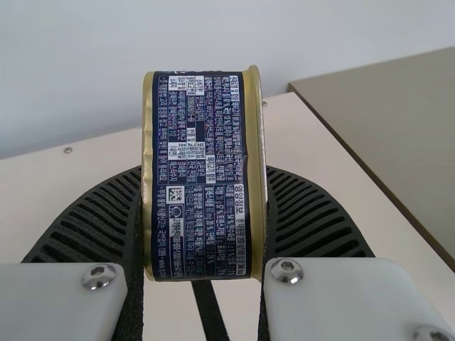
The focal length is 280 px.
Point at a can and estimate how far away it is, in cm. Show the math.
Position in the image: (202, 178)
Opposite edges: (202, 72), (205, 279)
Apparent size = √((205 − 202)² + (279 − 72)²) = 207 px
Actual size ≈ 7.7 cm
Distance = focal length × actual size ÷ apparent size = 280 × 7.7 ÷ 207 = 10.4 cm
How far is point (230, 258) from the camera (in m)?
0.099
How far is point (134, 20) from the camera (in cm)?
46.2
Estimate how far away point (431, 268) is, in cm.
37.0
